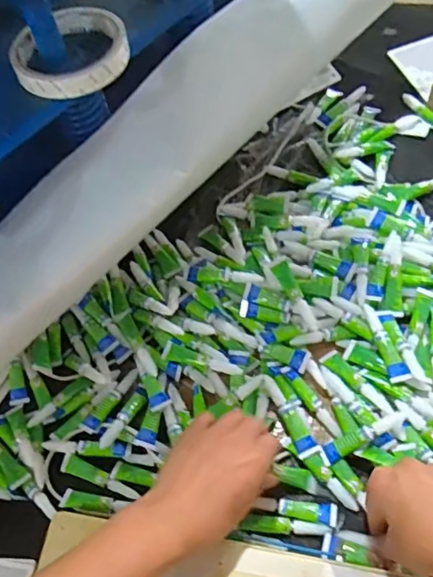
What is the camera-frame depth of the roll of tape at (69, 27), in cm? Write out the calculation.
Edges: (8, 53), (130, 53)
Actual size parallel to the image plane ≈ 9.4 cm
Size in the image = 130 − 8 = 122 px
Focal length ≈ 530 px
Distance from the camera = focal length × actual size / size in the image = 530 × 9.4 / 122 = 40.8 cm
